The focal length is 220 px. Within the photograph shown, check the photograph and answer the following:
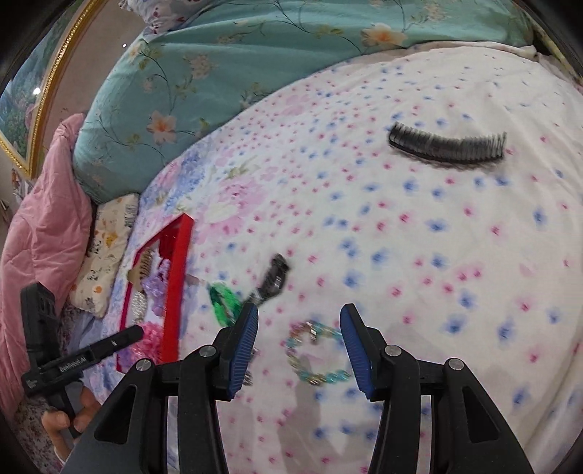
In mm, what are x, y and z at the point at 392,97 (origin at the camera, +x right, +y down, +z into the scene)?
(143, -225, 253)

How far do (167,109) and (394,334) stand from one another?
0.617 m

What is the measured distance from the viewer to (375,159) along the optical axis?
0.222 meters

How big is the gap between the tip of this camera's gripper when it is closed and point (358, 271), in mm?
66

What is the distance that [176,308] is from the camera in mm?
289

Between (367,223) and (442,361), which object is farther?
(367,223)

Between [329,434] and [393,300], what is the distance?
107 mm

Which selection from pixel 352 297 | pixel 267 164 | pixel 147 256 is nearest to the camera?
pixel 352 297

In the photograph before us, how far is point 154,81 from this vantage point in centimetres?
33.4

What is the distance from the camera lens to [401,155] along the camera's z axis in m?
0.202

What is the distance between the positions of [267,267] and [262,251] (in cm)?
2.6

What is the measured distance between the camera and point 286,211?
10.81 inches

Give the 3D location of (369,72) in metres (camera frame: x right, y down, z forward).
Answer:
(0.142, -0.346, 0.317)

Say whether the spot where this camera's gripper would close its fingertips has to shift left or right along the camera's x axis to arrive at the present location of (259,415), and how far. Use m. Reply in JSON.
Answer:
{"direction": "left", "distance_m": 0.034}

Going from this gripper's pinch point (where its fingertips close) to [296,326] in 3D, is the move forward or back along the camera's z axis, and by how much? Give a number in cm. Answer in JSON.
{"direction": "forward", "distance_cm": 6.0}

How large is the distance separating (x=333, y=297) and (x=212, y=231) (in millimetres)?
234

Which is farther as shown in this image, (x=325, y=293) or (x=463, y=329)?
(x=325, y=293)

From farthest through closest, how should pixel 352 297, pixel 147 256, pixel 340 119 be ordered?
pixel 147 256 > pixel 340 119 > pixel 352 297

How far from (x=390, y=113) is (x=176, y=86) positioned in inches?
18.22

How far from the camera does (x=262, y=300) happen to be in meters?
0.233

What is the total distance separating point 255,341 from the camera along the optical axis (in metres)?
0.215

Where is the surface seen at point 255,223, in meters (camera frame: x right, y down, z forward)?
(-0.054, -0.036, 0.300)

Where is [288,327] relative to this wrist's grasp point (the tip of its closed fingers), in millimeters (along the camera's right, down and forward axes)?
(-8, 34, 66)

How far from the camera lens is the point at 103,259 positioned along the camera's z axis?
1.816ft

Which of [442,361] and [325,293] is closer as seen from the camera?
[442,361]

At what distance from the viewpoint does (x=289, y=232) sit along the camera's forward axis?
0.252 meters

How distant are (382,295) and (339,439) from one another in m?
0.109
